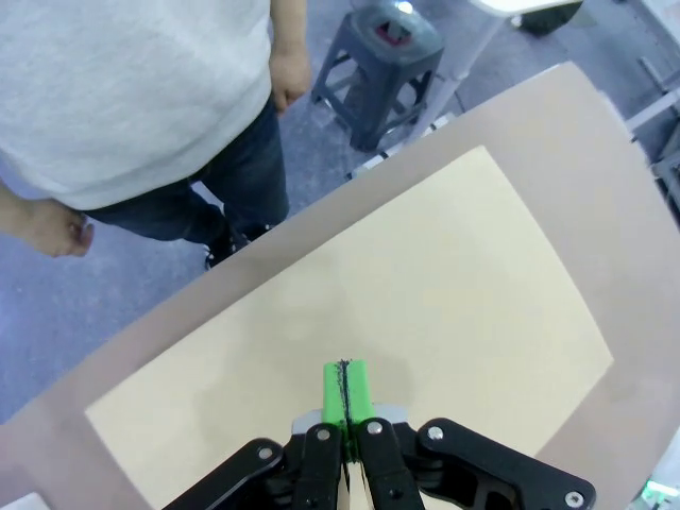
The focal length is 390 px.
What's the distance from my viewpoint to the point at (x=508, y=191)? Roughly is fine.
Answer: 0.27 m
Give me the depth of the stool at (x=383, y=54). Roughly is fine.
Answer: 0.98 m
what depth is the point at (x=30, y=101) at
Roughly is fine.
Answer: 0.20 m
Tell me the distance between the stool at (x=383, y=54) and the point at (x=341, y=46). Roughly is fine.
Answer: 0.17 m
The point at (x=341, y=46) — depth? Roughly is fine.
Answer: 1.08 m
How far apart, point to point, are the point at (x=116, y=146) and the point at (x=45, y=329)? Roughly is fine.
Answer: 1.19 m
Quick check: how far is the point at (x=508, y=191) from the point at (x=578, y=46)? Roughly is fine.
Answer: 2.31 m
Of the point at (x=45, y=329) and the point at (x=459, y=123), which is a longer way from the camera?
Answer: the point at (x=45, y=329)
